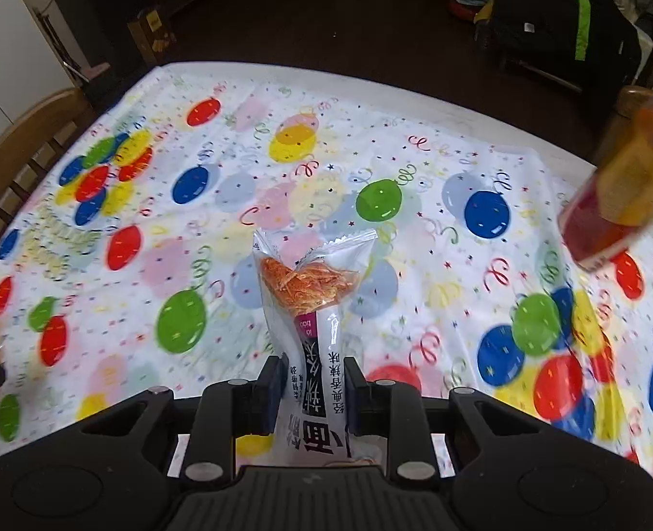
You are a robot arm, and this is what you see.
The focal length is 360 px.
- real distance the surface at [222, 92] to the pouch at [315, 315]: 37.4 cm
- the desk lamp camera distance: desk lamp not found
